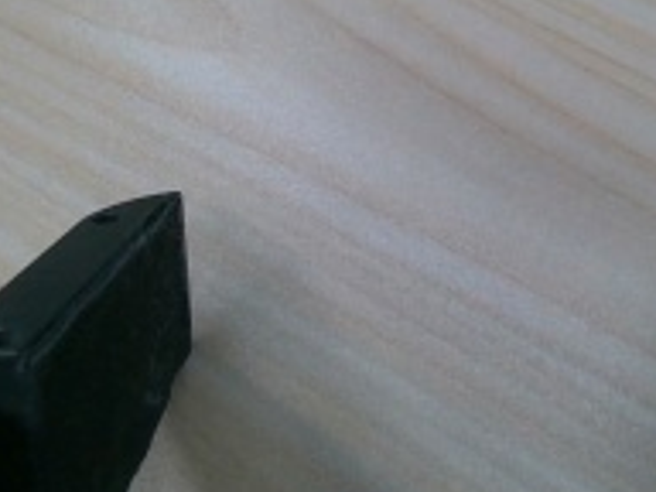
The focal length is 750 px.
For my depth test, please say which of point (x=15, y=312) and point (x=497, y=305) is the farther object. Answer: point (x=497, y=305)
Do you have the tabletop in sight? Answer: yes
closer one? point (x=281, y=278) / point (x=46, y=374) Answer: point (x=46, y=374)
